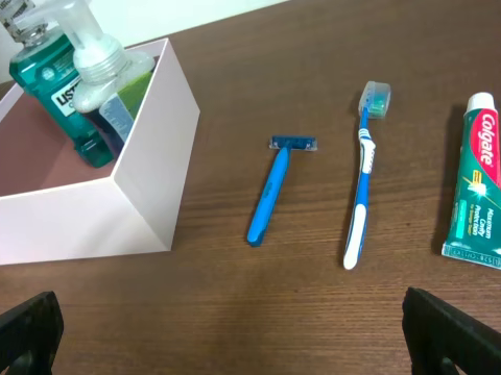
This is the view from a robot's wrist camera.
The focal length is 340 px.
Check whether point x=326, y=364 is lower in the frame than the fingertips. Yes.
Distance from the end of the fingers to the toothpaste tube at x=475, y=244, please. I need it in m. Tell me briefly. About 0.186 metres straight-line.
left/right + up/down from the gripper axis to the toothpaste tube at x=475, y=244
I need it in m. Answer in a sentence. Shift 0.151 metres to the right and 0.045 metres down.
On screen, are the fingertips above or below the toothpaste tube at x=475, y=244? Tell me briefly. In the picture, the fingertips are below the toothpaste tube at x=475, y=244.
